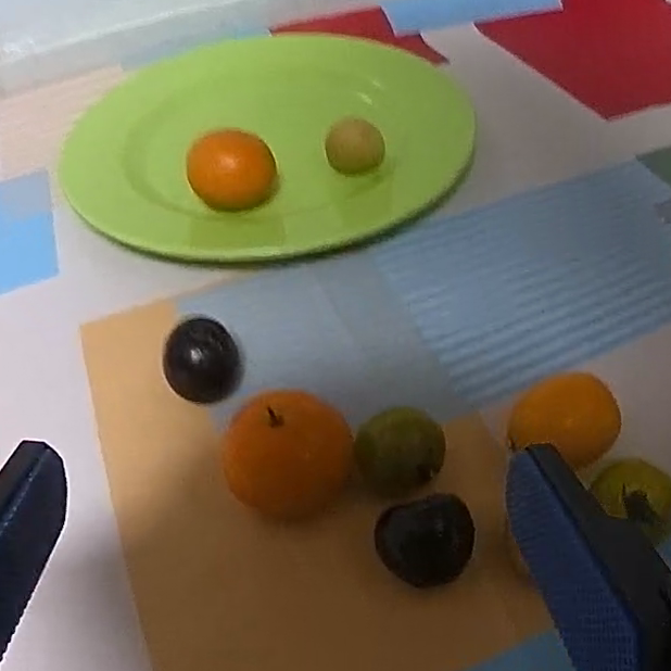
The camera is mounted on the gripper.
Suppose something hits the yellowish fruit at pixel (x=567, y=410) on the side opposite the orange at pixel (x=283, y=445). Does the yellowish fruit at pixel (x=567, y=410) move left or right in the image? Return JSON. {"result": "left"}
From the camera's viewpoint, should the orange at pixel (x=283, y=445) be moved right or left to close the sideways gap to the yellowish fruit at pixel (x=567, y=410)? Return JSON. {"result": "right"}
